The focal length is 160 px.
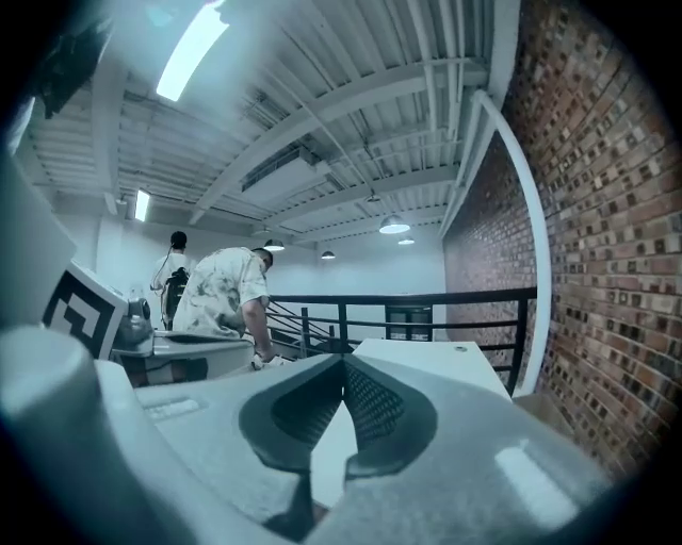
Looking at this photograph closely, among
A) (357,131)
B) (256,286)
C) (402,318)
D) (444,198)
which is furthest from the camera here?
(402,318)

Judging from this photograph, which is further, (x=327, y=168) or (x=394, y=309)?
(x=394, y=309)

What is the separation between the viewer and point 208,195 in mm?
2395

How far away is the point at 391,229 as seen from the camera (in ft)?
8.693

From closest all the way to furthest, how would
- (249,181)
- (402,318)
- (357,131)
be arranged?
(357,131)
(249,181)
(402,318)

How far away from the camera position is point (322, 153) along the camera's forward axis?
2067 mm

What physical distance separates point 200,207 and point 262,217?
1813 millimetres

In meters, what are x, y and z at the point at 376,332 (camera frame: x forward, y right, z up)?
(6.843, 1.543, -2.644)

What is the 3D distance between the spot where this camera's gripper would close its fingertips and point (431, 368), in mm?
642

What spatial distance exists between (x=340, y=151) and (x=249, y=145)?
1.272m

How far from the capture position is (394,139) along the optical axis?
1.601 meters

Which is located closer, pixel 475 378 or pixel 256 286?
pixel 475 378

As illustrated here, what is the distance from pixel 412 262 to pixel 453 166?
4.179 metres

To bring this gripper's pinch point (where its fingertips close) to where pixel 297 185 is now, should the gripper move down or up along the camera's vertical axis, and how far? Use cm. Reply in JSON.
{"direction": "up", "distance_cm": 148.4}

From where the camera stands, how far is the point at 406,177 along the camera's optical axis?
264.3 cm

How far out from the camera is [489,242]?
1630 mm

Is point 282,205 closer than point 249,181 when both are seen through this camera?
No

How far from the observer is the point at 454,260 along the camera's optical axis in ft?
12.754

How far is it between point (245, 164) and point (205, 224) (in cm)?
303.5

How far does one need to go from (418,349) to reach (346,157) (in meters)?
2.130

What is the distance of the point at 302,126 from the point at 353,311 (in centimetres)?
639.0

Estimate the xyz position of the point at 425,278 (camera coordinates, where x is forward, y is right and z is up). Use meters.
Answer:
(5.928, 3.295, -0.199)

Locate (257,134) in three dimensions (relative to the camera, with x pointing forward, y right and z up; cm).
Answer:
(155.2, -108.9, 179.0)

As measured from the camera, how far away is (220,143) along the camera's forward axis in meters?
1.504

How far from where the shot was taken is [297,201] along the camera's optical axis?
3627 millimetres

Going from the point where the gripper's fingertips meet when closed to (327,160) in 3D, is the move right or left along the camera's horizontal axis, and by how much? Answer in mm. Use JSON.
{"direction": "left", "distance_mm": 197}

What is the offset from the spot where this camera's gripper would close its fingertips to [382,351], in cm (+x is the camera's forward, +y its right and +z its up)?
(64.3, 20.8, -34.1)
